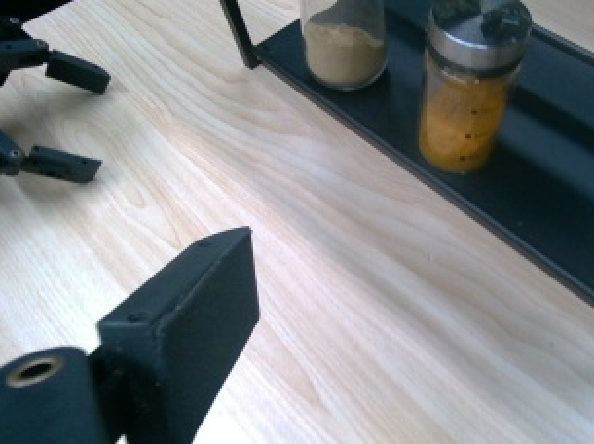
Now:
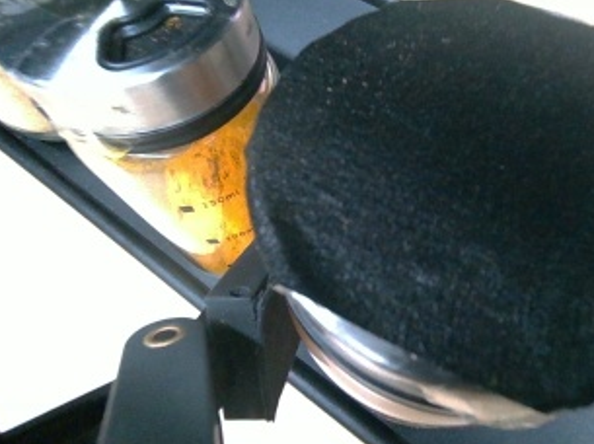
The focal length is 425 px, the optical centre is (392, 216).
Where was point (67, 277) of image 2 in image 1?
[327, 152]
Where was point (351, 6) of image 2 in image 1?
hidden
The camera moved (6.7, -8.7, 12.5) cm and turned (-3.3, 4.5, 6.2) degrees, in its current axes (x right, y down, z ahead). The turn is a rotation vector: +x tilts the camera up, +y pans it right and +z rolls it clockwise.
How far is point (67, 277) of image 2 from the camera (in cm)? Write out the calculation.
Same point in image 1: (327, 152)
Lens distortion: small
Without the rotation = (327, 152) rotated by (3.3, -4.5, -6.2) degrees = (283, 135)
Shift in x = 283 - 67 = 216 px
Pixels from centre = 283 - 392 = -109 px
Depth = (focal length * move right - pixels from centre * move ahead) / shift = (425 * 6.7 - (-109) * 12.5) / 216 = (2847.5 - (-1362.5)) / 216 = 4210 / 216 = 19.5 cm
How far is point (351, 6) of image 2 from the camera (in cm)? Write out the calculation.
Same point in image 1: hidden, so can't triangulate
Depth by eye ~ 27.8 cm
